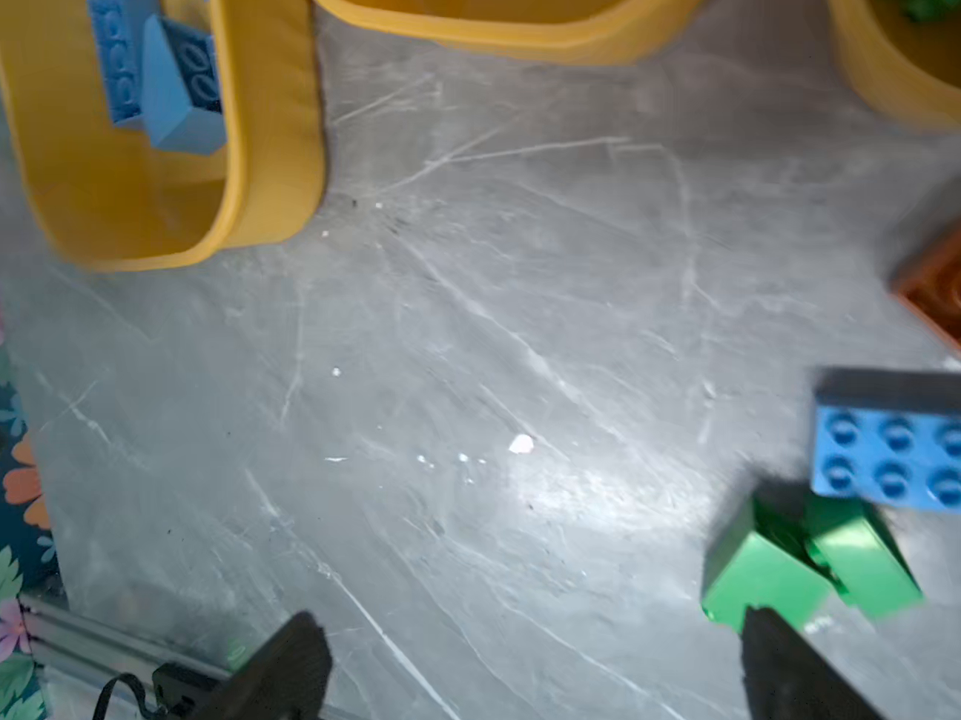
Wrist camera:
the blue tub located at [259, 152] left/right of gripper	left
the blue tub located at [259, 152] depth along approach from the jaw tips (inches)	7
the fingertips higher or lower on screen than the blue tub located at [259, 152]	lower
